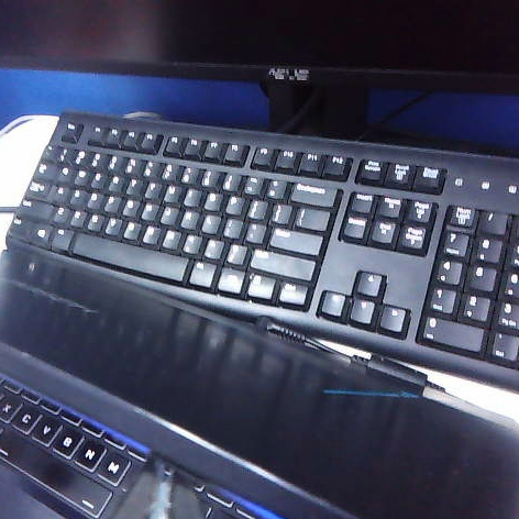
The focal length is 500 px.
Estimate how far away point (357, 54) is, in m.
0.294
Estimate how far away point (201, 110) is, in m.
0.535
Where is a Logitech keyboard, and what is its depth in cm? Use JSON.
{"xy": [415, 255], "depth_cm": 33.1}
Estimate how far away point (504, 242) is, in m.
0.314
